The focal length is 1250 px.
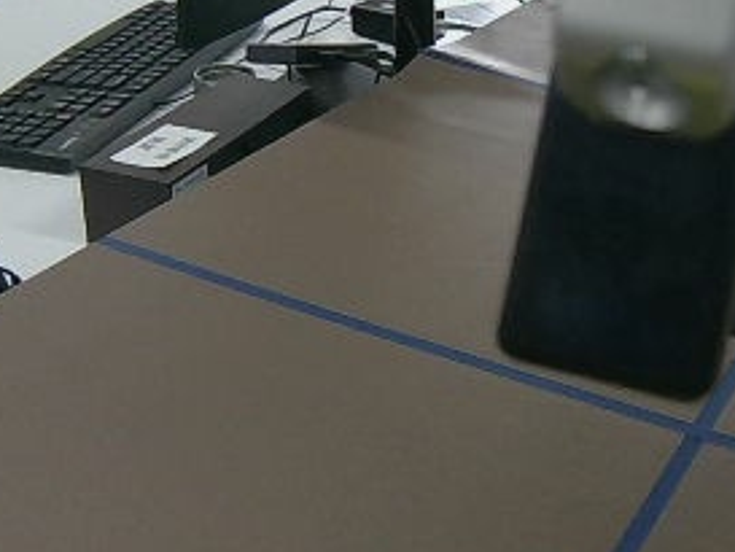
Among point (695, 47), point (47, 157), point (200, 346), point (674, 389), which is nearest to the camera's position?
point (695, 47)

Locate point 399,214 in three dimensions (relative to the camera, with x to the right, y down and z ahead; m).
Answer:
(0.022, -0.042, 0.854)

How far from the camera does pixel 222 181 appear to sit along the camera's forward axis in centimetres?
89.7

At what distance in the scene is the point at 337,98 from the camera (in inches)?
45.97

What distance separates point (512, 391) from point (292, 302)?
0.15 m

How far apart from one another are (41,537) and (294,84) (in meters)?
0.65

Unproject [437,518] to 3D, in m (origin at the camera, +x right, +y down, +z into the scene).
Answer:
(0.033, 0.111, 0.583)

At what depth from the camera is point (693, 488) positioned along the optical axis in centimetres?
59.5

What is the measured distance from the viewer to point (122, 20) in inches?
56.24

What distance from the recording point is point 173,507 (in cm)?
59.7

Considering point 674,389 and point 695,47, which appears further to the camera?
point 674,389

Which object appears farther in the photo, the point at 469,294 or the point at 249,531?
the point at 469,294

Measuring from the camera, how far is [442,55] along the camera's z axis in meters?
1.12

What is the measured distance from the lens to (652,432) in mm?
634

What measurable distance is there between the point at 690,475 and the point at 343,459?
17.0 centimetres

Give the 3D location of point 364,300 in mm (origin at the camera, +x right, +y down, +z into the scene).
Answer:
(-1, 14, 755)

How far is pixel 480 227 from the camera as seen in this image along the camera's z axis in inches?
32.79

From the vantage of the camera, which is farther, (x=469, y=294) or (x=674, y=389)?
(x=469, y=294)

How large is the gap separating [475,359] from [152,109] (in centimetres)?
64.2

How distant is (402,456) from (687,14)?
1.533 ft

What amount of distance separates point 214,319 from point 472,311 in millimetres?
148

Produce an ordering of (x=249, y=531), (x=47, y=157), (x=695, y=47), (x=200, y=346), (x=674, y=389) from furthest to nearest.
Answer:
1. (x=47, y=157)
2. (x=200, y=346)
3. (x=249, y=531)
4. (x=674, y=389)
5. (x=695, y=47)

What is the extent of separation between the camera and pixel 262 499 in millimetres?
599
